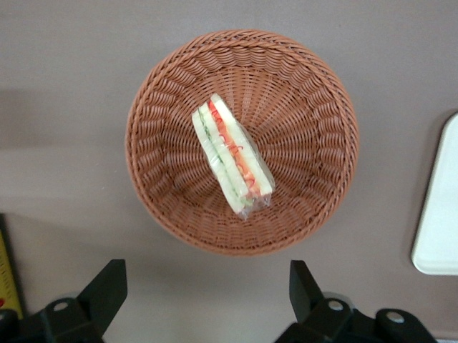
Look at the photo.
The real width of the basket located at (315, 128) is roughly 28.8 centimetres.
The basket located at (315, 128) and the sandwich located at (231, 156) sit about 13.8 centimetres from each other.
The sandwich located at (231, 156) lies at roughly 31.1 centimetres from the camera.
